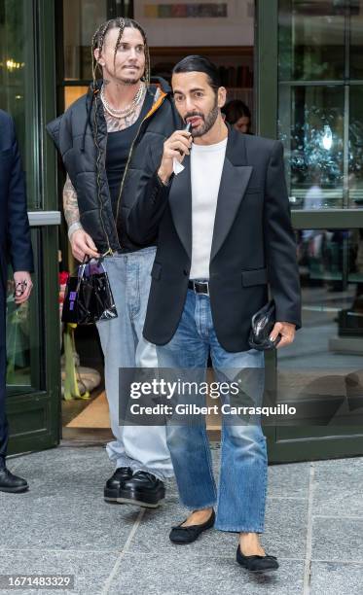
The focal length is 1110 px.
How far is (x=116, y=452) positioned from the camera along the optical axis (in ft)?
17.4

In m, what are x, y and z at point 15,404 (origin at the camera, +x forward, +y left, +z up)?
(6.18, 0.93, -0.60)

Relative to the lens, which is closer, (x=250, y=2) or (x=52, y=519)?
(x=52, y=519)

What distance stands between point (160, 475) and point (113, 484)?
0.74 feet

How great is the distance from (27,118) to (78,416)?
203cm

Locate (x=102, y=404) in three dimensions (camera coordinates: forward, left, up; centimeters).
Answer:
(744, 53, -72)

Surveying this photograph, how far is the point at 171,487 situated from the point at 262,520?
1257mm

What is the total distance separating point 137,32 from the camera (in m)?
5.00

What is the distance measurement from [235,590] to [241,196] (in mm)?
1513

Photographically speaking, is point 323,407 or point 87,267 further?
point 323,407

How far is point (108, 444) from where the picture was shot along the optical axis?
17.6 feet

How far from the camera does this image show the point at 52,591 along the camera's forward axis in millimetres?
4180

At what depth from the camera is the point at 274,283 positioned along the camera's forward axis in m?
4.38

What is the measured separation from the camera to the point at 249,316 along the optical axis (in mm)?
4410

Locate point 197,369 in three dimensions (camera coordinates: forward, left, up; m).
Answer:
(4.59, -0.06, -0.30)

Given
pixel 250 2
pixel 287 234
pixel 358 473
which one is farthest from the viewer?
pixel 250 2

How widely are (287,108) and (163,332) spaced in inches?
75.0

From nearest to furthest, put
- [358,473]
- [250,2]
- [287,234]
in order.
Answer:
[287,234]
[358,473]
[250,2]

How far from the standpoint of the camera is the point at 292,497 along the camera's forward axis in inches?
213

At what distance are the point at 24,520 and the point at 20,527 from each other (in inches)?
4.0

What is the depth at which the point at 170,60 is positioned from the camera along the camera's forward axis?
11.8 m

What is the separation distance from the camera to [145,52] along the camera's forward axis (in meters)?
5.09
